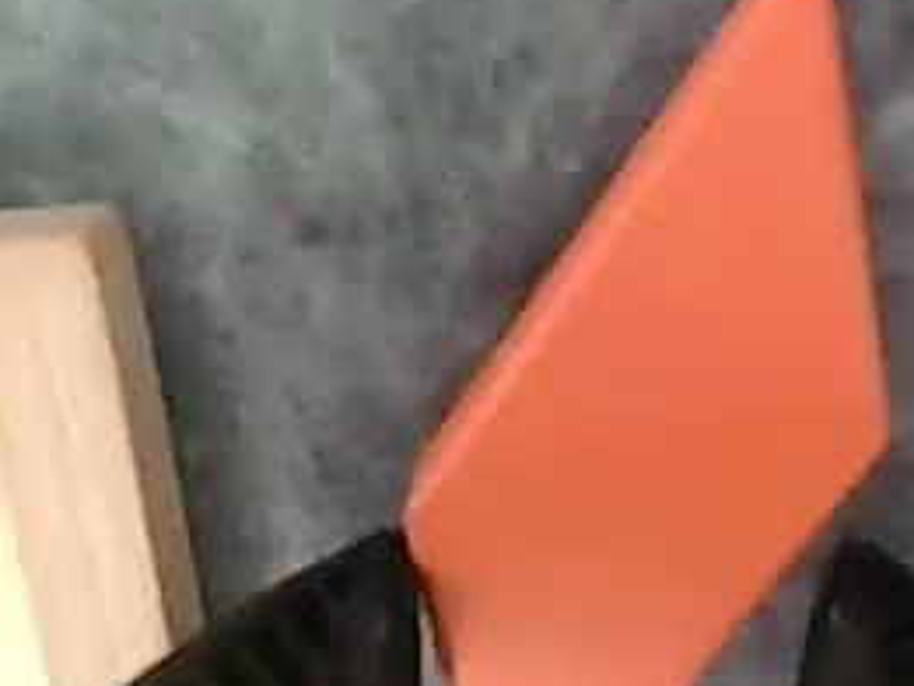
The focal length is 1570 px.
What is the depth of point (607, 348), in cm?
10.6
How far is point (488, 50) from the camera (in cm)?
10.9
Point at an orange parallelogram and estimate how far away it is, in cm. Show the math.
Pixel: (677, 397)
Endpoints: (518, 317), (821, 526)
Size in pixels = √((821 - 518)² + (526 - 317)²) = 368 px
True size ≈ 2.5 cm
Depth = focal length × true size / size in pixels = 1570 × 2.5 / 368 = 10.7 cm
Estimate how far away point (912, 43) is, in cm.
10.7
